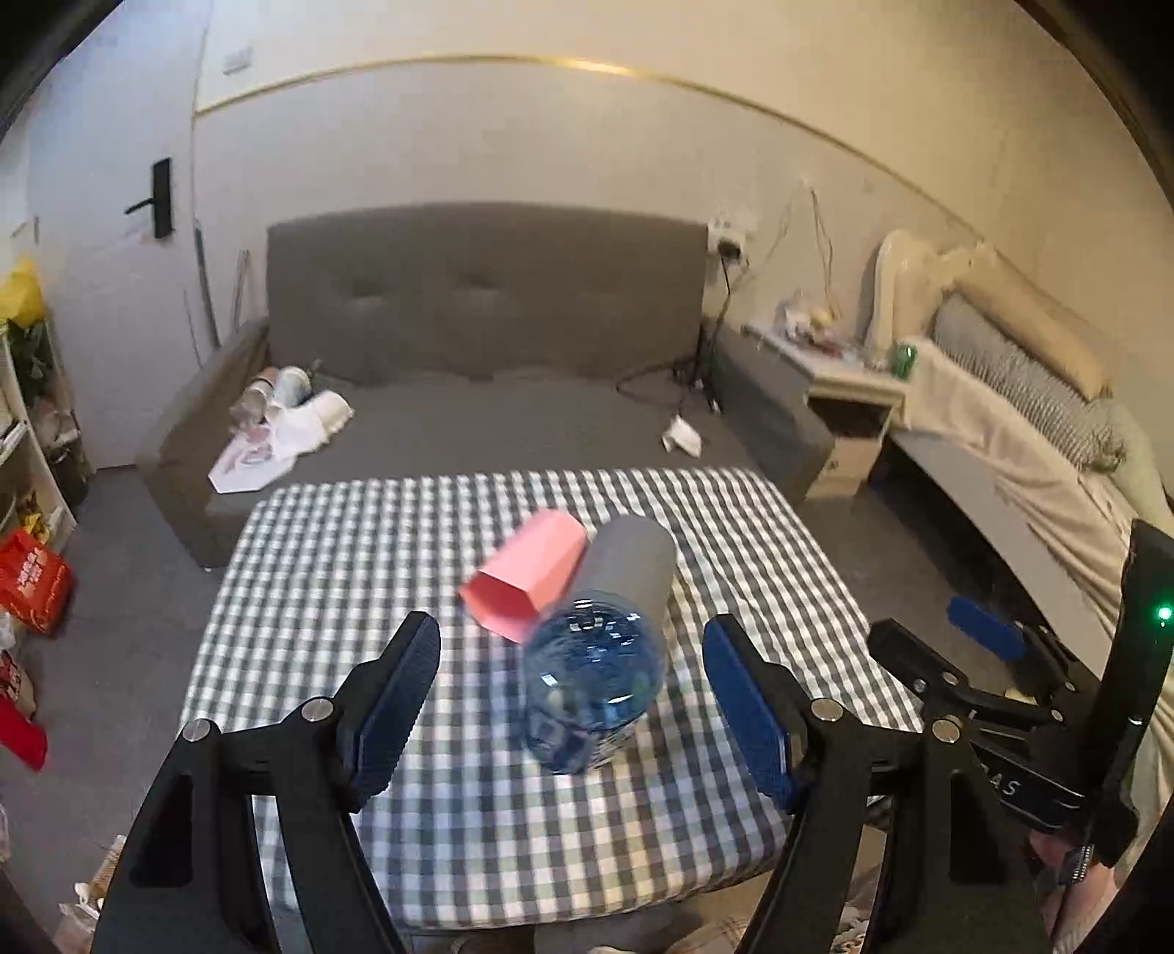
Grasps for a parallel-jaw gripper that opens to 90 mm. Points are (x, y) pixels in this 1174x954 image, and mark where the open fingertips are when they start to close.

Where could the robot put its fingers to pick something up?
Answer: [[508, 653], [675, 698]]

